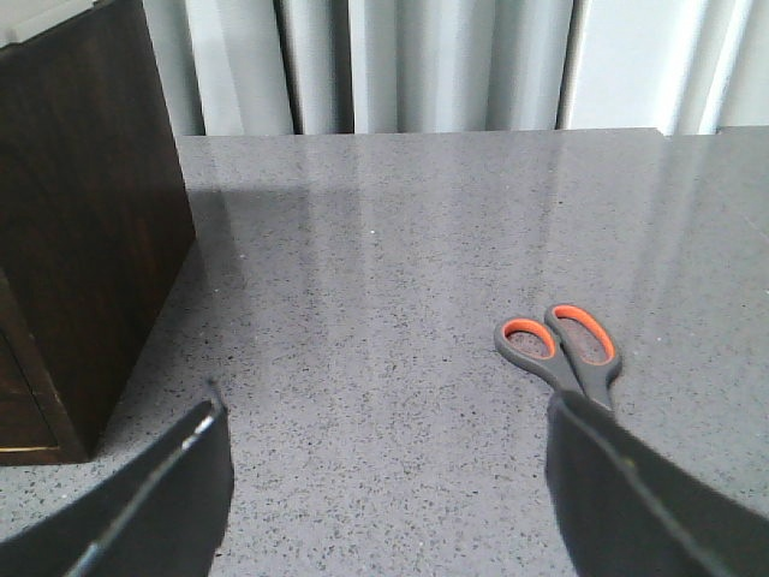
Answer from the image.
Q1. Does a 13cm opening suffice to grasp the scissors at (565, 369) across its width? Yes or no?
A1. Yes

